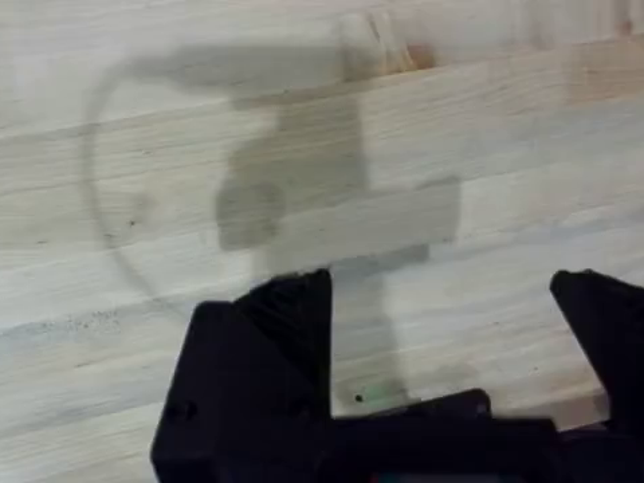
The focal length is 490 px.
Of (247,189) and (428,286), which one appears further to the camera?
(428,286)

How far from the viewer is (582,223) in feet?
1.398

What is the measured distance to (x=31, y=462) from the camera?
1.356ft

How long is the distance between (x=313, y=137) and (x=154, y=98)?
118 mm

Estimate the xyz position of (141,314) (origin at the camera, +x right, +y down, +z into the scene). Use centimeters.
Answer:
(-14.5, 5.9, 39.5)

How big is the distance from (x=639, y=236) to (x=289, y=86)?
0.339m

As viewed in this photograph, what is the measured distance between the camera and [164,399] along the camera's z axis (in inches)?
16.28

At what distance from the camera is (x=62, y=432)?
0.411 meters

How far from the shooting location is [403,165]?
0.392m

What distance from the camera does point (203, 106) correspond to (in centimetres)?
36.1

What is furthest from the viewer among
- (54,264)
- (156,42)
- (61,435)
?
(61,435)

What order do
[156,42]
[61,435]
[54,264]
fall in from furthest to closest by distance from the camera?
[61,435], [54,264], [156,42]

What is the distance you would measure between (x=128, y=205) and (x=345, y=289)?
0.183m

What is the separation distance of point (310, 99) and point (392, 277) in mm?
160

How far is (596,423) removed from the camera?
0.480m

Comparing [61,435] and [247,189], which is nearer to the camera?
[247,189]

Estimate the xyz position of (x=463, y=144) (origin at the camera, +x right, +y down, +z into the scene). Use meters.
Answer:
(0.115, -0.079, 0.394)

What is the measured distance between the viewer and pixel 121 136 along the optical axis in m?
0.359

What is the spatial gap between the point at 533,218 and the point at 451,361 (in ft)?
0.482

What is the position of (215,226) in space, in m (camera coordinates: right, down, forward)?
(-0.083, -0.012, 0.384)

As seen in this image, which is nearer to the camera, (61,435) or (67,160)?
(67,160)

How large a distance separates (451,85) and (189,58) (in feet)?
0.649

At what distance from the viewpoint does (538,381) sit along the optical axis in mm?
461
